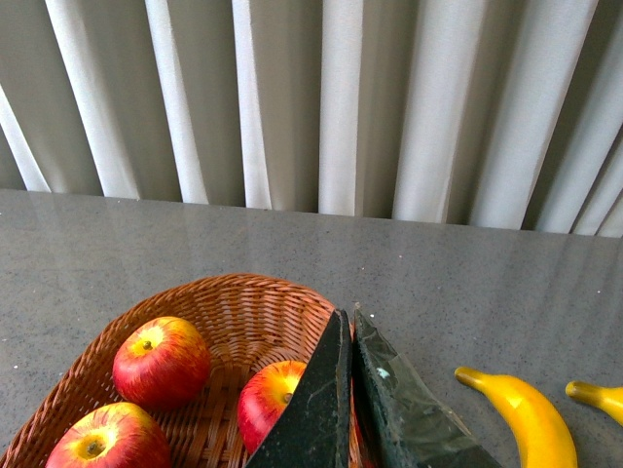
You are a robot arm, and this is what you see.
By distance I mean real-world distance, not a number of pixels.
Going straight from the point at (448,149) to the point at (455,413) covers 39 cm.
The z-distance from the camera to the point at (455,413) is 35 cm.
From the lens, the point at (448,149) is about 59 cm away.
